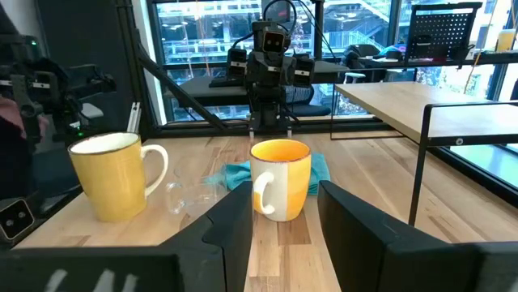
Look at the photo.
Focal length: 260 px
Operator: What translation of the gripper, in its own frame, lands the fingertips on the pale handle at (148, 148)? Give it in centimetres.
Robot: Left 19.0 cm, down 9.0 cm and forward 28.0 cm.
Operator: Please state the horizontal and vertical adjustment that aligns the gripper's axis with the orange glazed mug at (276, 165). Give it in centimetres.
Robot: Right 0.4 cm and down 8.7 cm.
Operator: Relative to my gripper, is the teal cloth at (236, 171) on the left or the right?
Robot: Left.
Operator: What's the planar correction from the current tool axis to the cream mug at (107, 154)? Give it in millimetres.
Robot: Left 224 mm and down 79 mm.
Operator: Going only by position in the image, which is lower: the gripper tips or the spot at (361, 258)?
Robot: The spot at (361, 258).
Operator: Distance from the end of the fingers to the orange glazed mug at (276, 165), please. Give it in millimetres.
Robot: 229 mm.
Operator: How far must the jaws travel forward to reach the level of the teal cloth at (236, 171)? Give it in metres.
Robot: 0.374 m.
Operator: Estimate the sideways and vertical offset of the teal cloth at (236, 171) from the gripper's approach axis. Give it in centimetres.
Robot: Left 6.6 cm and down 17.4 cm.
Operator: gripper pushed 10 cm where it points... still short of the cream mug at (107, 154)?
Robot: Yes.
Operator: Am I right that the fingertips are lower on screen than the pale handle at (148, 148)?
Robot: Yes.
